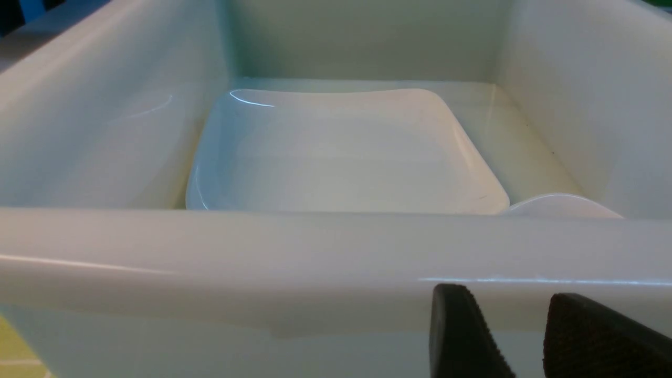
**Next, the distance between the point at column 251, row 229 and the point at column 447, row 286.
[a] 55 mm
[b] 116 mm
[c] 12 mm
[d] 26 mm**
[a]

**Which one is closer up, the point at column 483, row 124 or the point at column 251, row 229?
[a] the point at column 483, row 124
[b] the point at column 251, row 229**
[b]

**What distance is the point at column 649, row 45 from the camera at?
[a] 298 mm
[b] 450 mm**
[a]

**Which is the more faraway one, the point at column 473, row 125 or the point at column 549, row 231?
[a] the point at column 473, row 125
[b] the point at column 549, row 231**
[a]

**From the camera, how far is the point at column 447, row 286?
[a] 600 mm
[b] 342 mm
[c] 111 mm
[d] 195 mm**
[c]

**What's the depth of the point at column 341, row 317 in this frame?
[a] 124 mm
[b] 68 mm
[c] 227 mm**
[a]

